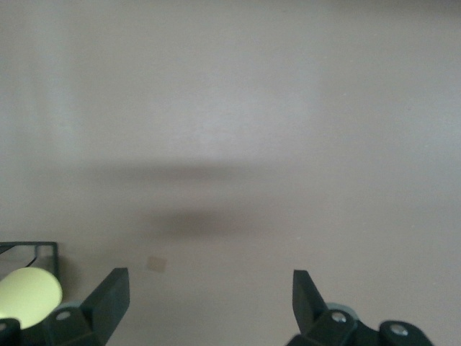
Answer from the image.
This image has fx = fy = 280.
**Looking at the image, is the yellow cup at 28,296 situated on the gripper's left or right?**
Left.

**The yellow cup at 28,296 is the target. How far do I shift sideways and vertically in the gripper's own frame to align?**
Left 246 mm, then down 116 mm.

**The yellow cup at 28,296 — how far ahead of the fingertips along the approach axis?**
Approximately 176 mm.

